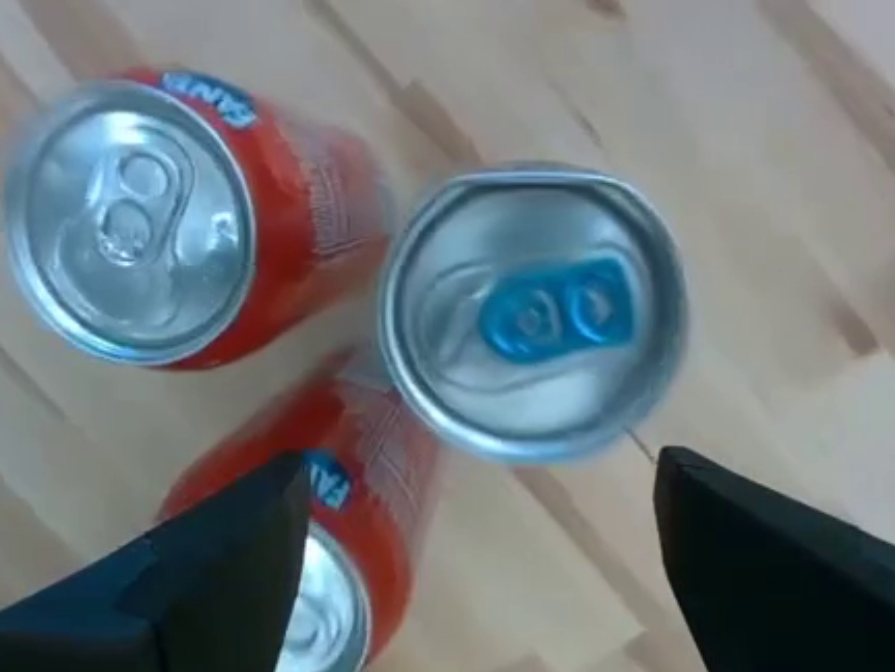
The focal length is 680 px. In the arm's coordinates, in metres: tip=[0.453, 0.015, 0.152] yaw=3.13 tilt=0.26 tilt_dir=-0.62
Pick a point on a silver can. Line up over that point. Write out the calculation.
Silver can: pixel (535, 310)
Where the gripper would land: (505, 460)
Offset right in the picture ≈ 0.005 m
Offset up in the picture ≈ 0.028 m
Picture right, in the arm's axes = (cos(yaw), sin(yaw)) = (cos(3.13), sin(3.13)) = (-1.000, 0.012)
Picture up, in the arm's axes = (-sin(yaw), cos(yaw)) = (-0.012, -1.000)
Move = offset right * picture right + offset up * picture up = 0.005 * (-1.000, 0.012) + 0.028 * (-0.012, -1.000) = (-0.005, -0.028) m
Target = tip + move = (0.453, 0.015) + (-0.005, -0.028) = (0.448, -0.013) m
Distance to move = sqrt((-0.005)^2 + (-0.028)^2) = 0.028 m
Lined up before moving (within 0.02 m)? 0.028 >= 0.02, so no
